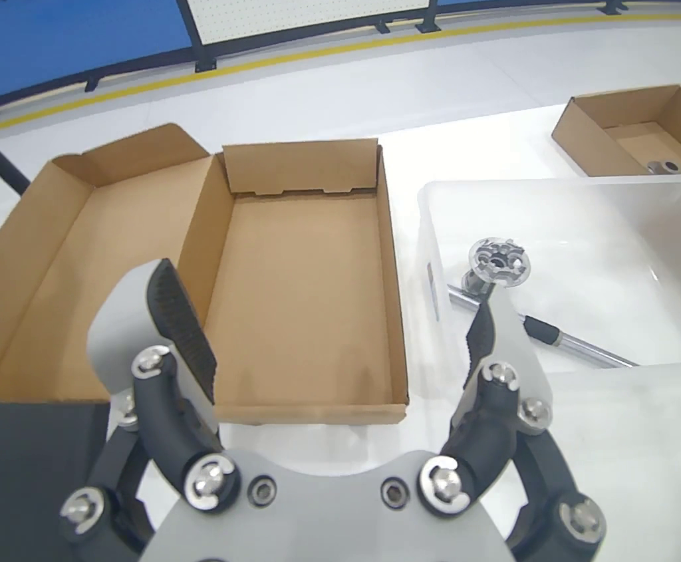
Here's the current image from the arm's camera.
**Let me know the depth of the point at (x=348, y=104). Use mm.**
1467 mm or so.

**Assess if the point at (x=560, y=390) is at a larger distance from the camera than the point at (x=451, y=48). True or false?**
False.

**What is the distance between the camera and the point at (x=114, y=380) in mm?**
Close to 84 mm.

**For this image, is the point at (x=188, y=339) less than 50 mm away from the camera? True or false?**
False.

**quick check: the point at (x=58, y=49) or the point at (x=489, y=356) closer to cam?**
The point at (x=489, y=356) sits closer.

